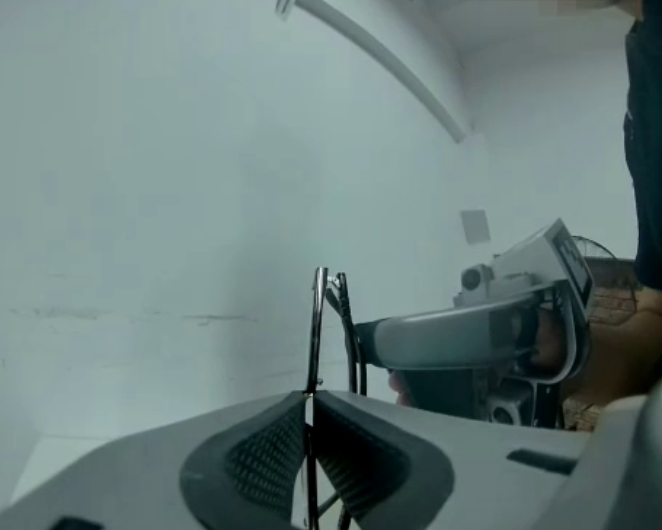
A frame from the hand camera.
Q1. Tell me the distance from the viewpoint to the spot at [294, 309].
A1. It's about 54.5 centimetres away.

Q2. If you measured from the camera, would the spot at [415, 114] or the spot at [377, 376] be closer?
A2. That would be the spot at [377, 376].

Q3. Tell me the distance between the camera and the spot at [202, 309].
A3. The camera is 40.5 centimetres from the spot at [202, 309].

